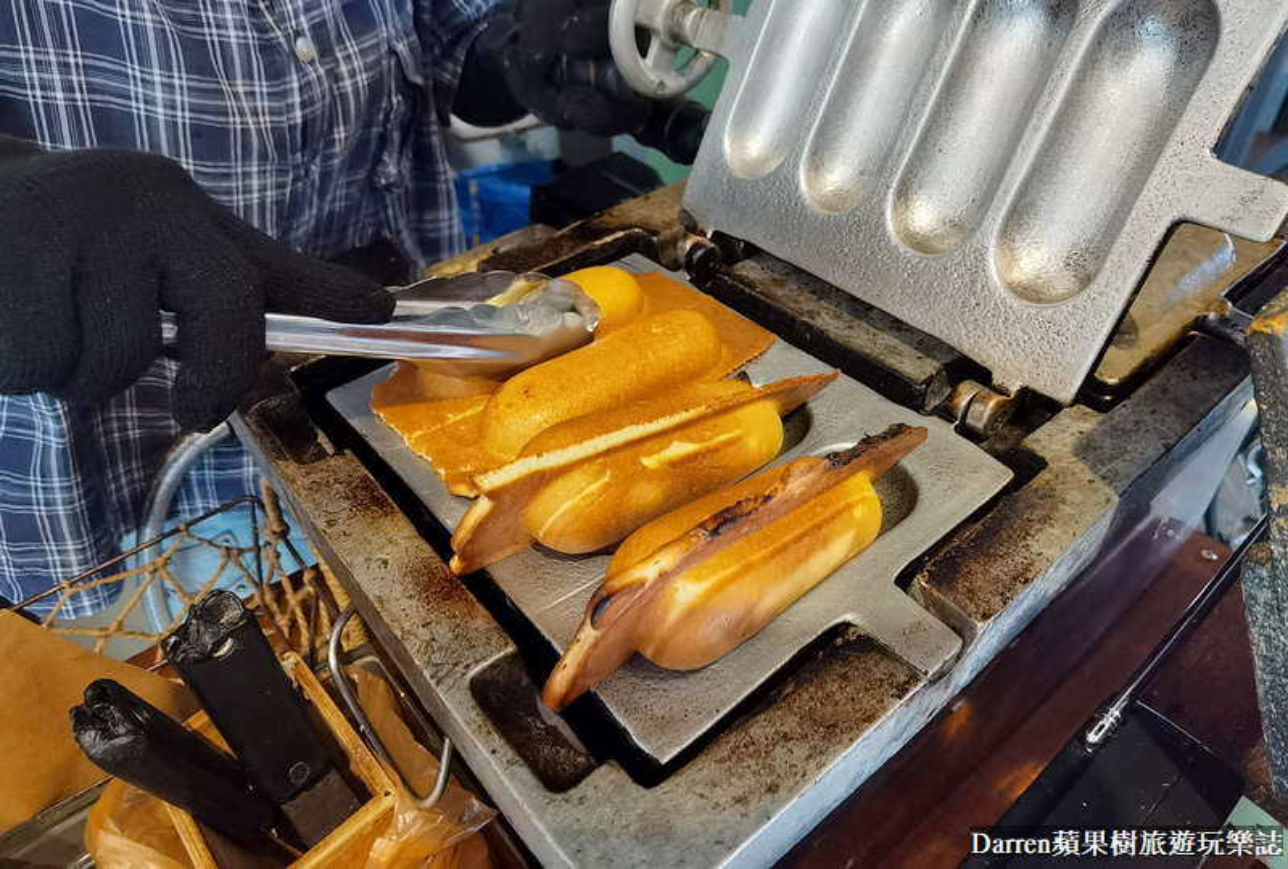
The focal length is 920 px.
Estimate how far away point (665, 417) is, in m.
0.373
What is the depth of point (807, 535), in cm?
34.6
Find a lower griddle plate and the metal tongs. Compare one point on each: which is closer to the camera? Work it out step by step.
Lower griddle plate: at (825, 607), depth ≈ 35.3 cm
Metal tongs: at (451, 324), depth ≈ 40.3 cm
Comparison: 35.3 < 40.3
Closer to the camera: lower griddle plate
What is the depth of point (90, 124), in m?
0.533
